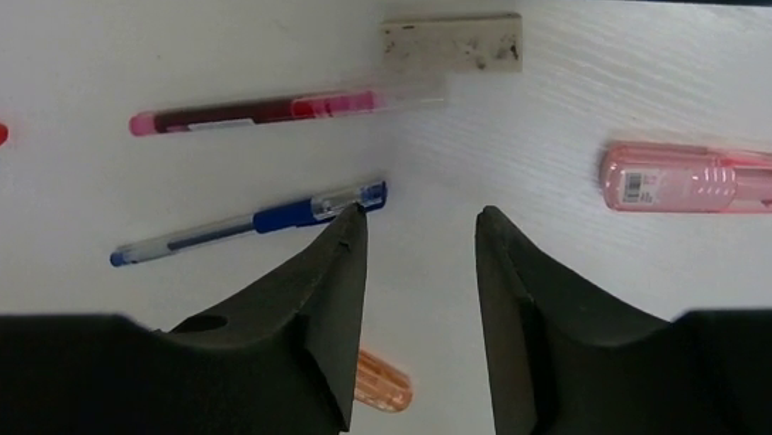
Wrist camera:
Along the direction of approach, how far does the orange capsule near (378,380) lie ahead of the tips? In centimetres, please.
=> Moving straight along its axis, the tool tip reaches the level of the orange capsule near (378,380) after 1.0 centimetres.
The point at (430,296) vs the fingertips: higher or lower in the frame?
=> In the frame, the point at (430,296) appears lower than the fingertips.
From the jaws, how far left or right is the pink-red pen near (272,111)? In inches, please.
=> Relative to the jaws, the side-to-side position of the pink-red pen near (272,111) is 2.5 inches left.
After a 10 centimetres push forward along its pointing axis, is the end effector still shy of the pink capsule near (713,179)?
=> no
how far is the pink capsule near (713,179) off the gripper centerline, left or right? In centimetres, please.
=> Measured sideways from the fingers, the position of the pink capsule near (713,179) is 11.3 centimetres right.
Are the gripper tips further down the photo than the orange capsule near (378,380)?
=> No.
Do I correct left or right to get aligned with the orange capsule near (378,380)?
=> Compared with the jaws, the orange capsule near (378,380) is off to the left.
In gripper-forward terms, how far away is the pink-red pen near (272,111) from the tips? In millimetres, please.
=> The forward distance from the fingertips along the tool axis to the pink-red pen near (272,111) is 79 millimetres.
